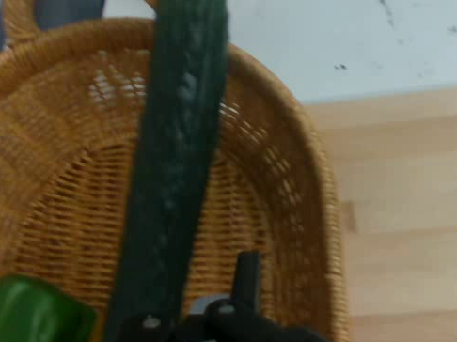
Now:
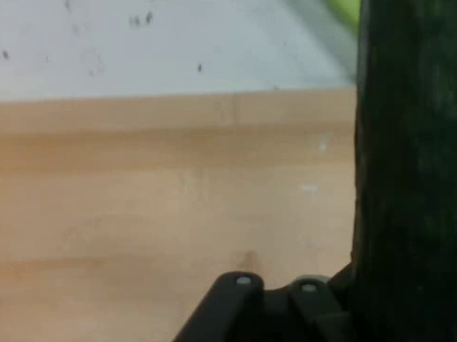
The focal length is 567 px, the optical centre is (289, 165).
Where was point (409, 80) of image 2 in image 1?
moved
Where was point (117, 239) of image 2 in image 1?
out of view
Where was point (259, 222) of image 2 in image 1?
out of view
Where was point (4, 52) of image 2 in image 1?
[341, 65]
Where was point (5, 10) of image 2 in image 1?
[338, 33]
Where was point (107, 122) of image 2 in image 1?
[451, 108]
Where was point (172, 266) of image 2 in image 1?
out of view
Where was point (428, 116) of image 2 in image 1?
moved
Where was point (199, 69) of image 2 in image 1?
out of view
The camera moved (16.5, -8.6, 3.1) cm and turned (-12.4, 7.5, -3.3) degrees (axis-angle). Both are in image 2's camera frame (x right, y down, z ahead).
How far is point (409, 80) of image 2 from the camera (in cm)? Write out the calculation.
Match in image 1: it moved, so can't triangulate
Depth by eye: about 9.7 cm
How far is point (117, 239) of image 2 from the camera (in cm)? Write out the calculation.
Match in image 1: out of view, so can't triangulate
Depth by eye: about 32.1 cm
